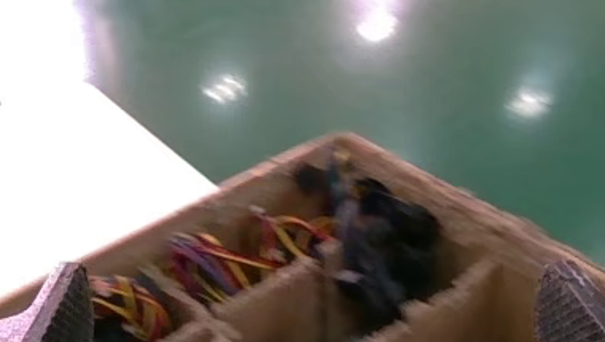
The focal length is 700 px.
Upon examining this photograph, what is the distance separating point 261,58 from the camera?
2.846m

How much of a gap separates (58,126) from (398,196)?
2.341 ft

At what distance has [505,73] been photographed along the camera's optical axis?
2.703 metres

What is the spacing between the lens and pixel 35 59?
113.93 inches

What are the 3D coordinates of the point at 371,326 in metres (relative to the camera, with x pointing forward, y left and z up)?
(0.458, -0.046, -0.104)

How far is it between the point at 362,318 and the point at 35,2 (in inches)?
127.45

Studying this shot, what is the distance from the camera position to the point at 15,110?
44.44 inches

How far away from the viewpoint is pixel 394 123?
2459mm

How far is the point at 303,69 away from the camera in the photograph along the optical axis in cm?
276.2

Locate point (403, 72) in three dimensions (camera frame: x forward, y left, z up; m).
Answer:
(2.726, -0.380, 0.369)

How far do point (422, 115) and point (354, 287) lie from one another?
6.927ft

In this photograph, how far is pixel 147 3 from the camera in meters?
3.267

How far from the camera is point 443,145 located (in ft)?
7.714

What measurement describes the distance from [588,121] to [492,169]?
440 mm

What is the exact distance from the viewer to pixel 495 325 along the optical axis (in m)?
0.504

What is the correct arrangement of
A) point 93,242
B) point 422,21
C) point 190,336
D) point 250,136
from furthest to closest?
point 422,21, point 250,136, point 93,242, point 190,336

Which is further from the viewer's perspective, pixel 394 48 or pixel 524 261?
pixel 394 48

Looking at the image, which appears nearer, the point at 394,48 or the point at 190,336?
the point at 190,336

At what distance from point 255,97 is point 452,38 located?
0.881m

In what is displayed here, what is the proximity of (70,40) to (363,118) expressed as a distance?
1369 millimetres

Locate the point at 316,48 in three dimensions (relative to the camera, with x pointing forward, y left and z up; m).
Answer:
(2.896, -0.050, 0.490)

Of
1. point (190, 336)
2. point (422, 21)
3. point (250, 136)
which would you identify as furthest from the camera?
point (422, 21)

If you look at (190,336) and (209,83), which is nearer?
(190,336)
